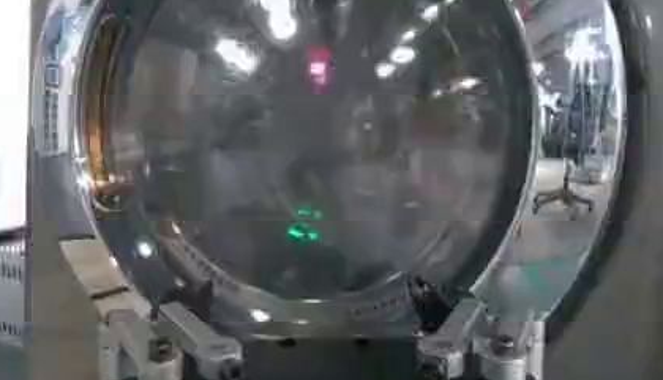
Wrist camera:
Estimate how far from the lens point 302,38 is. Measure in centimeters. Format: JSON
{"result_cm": 51.7}
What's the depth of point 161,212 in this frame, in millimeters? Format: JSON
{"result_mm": 561}
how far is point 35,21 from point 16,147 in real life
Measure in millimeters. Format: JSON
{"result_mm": 925}
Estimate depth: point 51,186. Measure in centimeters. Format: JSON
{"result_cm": 53.4}
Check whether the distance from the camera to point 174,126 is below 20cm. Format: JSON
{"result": false}
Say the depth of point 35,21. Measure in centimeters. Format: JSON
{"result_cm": 55.7}
